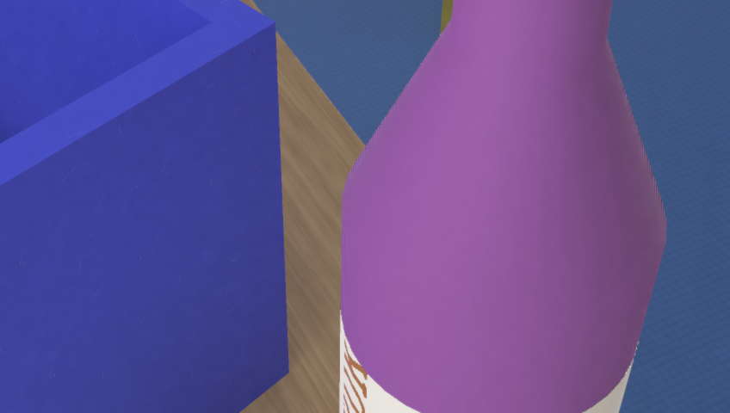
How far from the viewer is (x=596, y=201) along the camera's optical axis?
0.257 m

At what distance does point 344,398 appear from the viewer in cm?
32.6

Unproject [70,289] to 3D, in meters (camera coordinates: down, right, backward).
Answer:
(0.024, -0.085, -0.357)

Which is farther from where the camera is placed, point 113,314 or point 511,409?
point 113,314

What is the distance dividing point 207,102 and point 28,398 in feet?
0.340

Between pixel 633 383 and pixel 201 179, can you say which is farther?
pixel 633 383

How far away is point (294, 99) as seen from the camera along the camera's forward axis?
23.75 inches

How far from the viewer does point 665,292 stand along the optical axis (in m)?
1.494

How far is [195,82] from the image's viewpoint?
0.352m

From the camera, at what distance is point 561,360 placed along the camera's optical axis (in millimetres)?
273

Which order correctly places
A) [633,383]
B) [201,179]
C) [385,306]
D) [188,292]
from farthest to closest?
1. [633,383]
2. [188,292]
3. [201,179]
4. [385,306]

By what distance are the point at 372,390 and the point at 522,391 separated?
41 millimetres

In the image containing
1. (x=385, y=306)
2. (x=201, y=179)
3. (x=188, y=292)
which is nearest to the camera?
(x=385, y=306)

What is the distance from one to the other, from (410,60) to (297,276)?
130.5 cm

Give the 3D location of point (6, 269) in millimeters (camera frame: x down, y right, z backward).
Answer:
(17, -97, -333)

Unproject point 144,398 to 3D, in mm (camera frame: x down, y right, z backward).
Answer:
(65, -74, -417)

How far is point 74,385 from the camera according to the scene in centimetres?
38.3

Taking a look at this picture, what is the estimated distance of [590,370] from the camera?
28.1 centimetres

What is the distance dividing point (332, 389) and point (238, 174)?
0.407 feet

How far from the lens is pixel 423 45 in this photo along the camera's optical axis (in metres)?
1.827

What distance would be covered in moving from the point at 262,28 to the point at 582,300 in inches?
5.72

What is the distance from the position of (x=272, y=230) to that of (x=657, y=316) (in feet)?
3.665
